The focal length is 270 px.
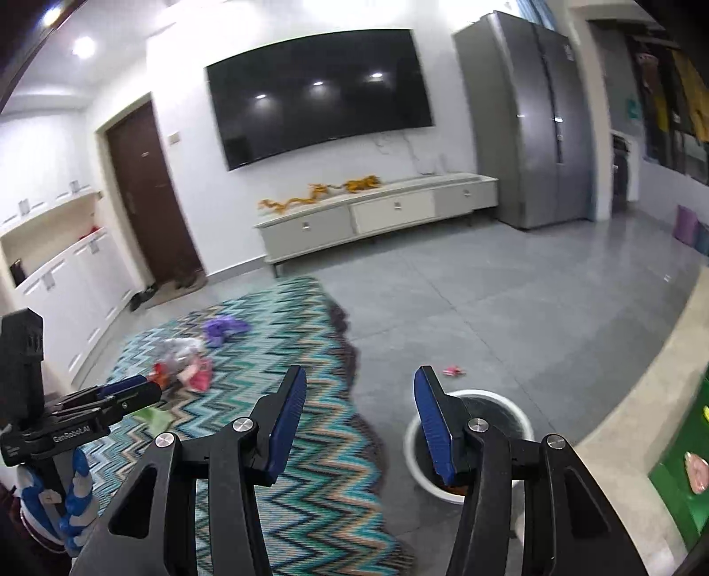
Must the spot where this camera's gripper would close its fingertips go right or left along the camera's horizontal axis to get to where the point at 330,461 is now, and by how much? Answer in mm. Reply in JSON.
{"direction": "left", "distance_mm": 32}

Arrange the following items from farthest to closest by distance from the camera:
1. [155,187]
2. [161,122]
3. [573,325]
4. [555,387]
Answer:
1. [155,187]
2. [161,122]
3. [573,325]
4. [555,387]

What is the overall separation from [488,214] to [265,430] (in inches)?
96.94

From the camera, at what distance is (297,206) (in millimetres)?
1805

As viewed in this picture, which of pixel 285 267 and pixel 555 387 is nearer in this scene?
pixel 555 387

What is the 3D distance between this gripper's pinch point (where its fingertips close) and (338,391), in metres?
0.227

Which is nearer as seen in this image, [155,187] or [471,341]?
[471,341]

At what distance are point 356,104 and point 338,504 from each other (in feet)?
6.833

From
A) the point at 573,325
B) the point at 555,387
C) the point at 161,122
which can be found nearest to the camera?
the point at 555,387

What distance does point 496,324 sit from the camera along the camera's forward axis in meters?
1.037

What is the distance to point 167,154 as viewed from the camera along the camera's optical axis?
4.783 ft

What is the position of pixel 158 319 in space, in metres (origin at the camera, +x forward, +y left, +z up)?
(1.796, 1.652, -0.141)

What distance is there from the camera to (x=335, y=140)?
1.680 m

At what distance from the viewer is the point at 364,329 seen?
1.194 m

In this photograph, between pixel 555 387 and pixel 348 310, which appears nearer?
pixel 555 387

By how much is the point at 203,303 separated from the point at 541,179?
106.05 inches

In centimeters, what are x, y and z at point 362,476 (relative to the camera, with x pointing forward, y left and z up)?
(23.5, -0.2, -17.5)

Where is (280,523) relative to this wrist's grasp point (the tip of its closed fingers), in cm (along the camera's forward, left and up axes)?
(6.6, 8.0, -18.3)

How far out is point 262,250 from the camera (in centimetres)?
203.2

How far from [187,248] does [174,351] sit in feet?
8.358

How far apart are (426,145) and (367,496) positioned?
223.3cm

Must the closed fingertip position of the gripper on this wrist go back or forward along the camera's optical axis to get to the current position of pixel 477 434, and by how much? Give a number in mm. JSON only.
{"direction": "back", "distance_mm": 58}

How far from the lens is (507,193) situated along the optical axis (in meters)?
1.761

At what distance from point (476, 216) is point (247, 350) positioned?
7.391ft

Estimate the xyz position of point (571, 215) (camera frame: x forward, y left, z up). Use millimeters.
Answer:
(1728, -1810, 747)

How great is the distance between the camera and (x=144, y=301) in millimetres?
2226

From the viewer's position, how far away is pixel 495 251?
1.581 meters
